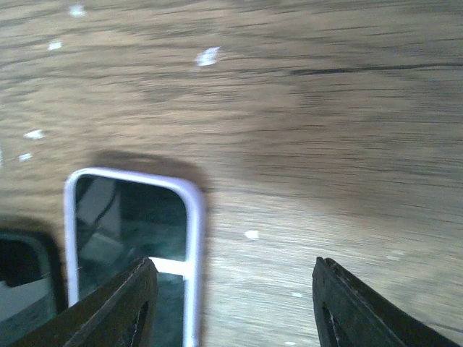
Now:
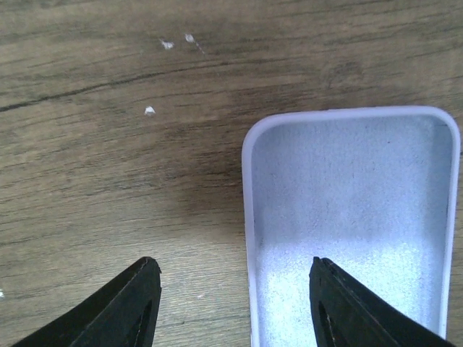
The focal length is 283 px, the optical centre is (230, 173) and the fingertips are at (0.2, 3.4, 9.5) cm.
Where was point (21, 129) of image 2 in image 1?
[332, 93]
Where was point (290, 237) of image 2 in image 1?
out of view
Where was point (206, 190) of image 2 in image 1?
out of view
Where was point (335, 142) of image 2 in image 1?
out of view
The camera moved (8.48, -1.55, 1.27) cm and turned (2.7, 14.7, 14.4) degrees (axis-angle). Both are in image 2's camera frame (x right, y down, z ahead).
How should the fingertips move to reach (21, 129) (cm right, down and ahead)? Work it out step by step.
Same point in image 1: (332, 93)
Lens distortion: small
With the camera's turn undone = (332, 93) rotated by (-2.7, -14.7, -14.4) degrees = (236, 98)
Disparity in x = 236 - 21 = 215 px
Pixels from centre = 236 - 230 = 6 px
Depth = (focal length * move right - pixels from centre * move ahead) / disparity = (283 * 8.48 - 6 * 1.27) / 215 = (2399.84 - 7.62) / 215 = 2392.22 / 215 = 11.1 cm
Right of the camera = (x - centre x) * depth / focal length = (21 - 230) * 11.1 / 283 = -8.2 cm
Down from the camera = (y - centre y) * depth / focal length = (129 - 173) * 11.1 / 283 = -1.7 cm
From the fingertips = (right, down, depth) - fingertips = (-8.2, -1.7, 11.1) - (0.2, 3.4, 9.5) = (-8.4, -5.1, 1.6) cm
Between the fingers? no
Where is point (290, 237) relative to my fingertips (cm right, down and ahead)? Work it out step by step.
Same point in image 1: out of view, so can't triangulate
Estimated depth ≈ 10.9 cm
Right of the camera = (x - centre x) * depth / focal length = (290 - 230) * 10.9 / 283 = 2.3 cm
Down from the camera = (y - centre y) * depth / focal length = (237 - 173) * 10.9 / 283 = 2.5 cm
From the fingertips = (right, down, depth) - fingertips = (2.3, 2.5, 10.9) - (0.2, 3.4, 9.5) = (2.1, -0.9, 1.4) cm
Between the fingers? no
